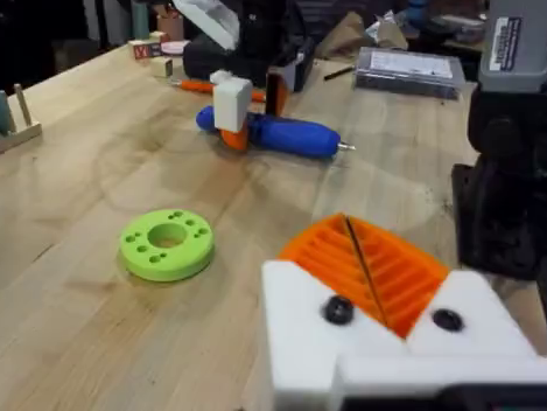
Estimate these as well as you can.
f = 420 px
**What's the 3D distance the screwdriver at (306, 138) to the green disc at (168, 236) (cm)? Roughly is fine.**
23

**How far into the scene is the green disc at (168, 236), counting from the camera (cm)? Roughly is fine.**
42

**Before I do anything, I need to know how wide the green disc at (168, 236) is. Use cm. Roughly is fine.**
9

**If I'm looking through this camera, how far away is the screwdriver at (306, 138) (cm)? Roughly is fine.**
55

